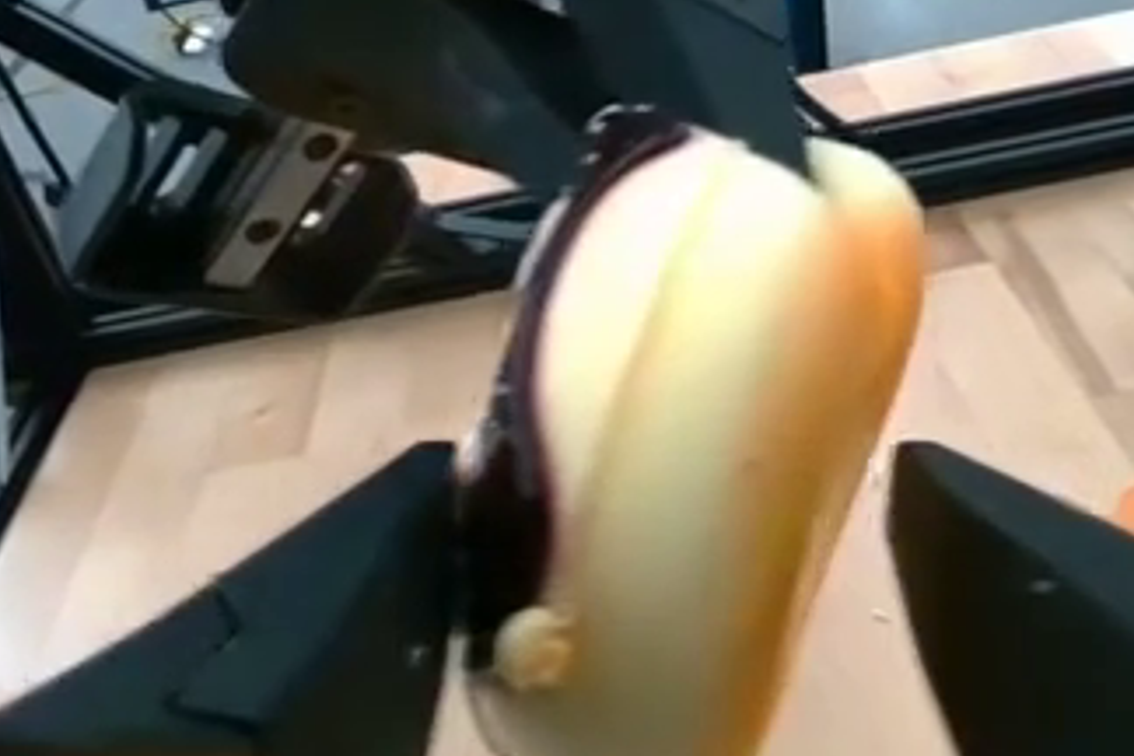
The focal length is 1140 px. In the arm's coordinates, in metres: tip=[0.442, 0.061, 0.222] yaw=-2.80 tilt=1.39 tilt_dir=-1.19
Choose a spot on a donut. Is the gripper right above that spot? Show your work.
Donut: at (684, 477)
Where the gripper would land: (693, 491)
Error right in the image ≈ 0.000 m
Error up in the image ≈ -0.013 m
Image right, in the arm's axes = (cos(yaw), sin(yaw)) = (cos(-2.80), sin(-2.80)) = (-0.942, -0.335)
Image up, in the arm's axes = (-sin(yaw), cos(yaw)) = (0.335, -0.942)
Move = error right × image right + error up × image up = 0.000 × (-0.942, -0.335) + (-0.013) × (0.335, -0.942) = (-0.004, 0.012) m
Target = tip + move = (0.442, 0.061) + (-0.004, 0.012) = (0.438, 0.073) m
Distance to move = √((-0.004)² + 0.012²) = 0.013 m
Lined up (within 0.02 m)? 0.013 < 0.02, so yes
